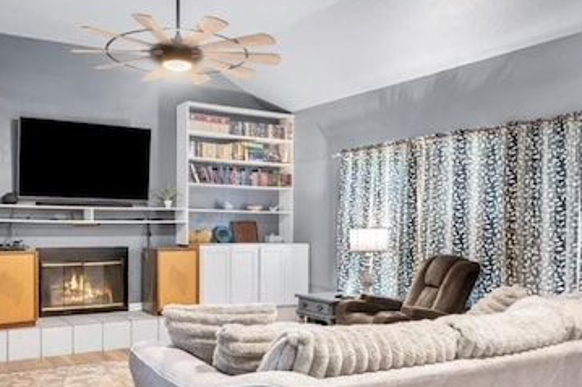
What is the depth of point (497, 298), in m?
3.232
